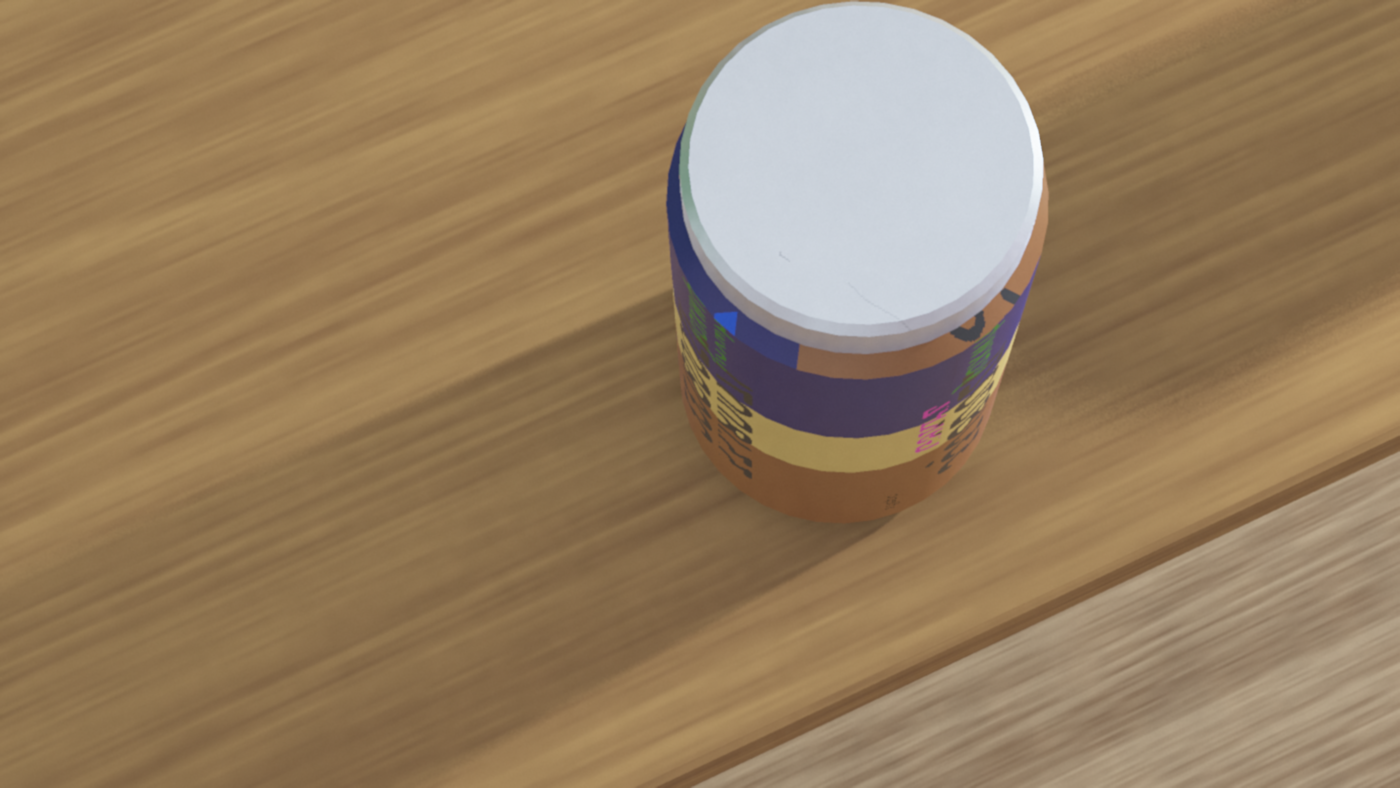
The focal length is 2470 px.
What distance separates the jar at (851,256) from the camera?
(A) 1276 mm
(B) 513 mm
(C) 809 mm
B

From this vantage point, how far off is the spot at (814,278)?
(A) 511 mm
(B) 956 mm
A

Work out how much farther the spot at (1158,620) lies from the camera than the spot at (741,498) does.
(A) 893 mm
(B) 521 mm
A

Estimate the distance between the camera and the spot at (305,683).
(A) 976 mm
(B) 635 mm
B

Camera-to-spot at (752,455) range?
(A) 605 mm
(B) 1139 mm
A

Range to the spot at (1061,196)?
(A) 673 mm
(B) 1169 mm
A

